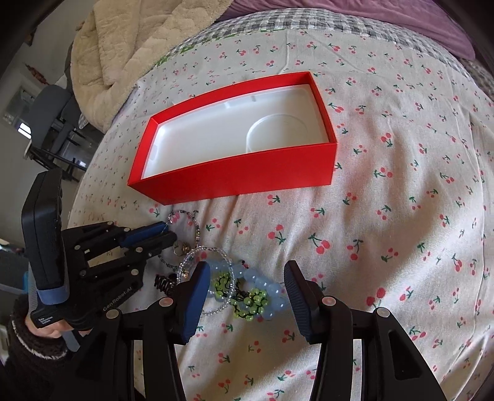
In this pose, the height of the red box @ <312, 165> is 5.4 cm.
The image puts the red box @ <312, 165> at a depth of 12.5 cm.
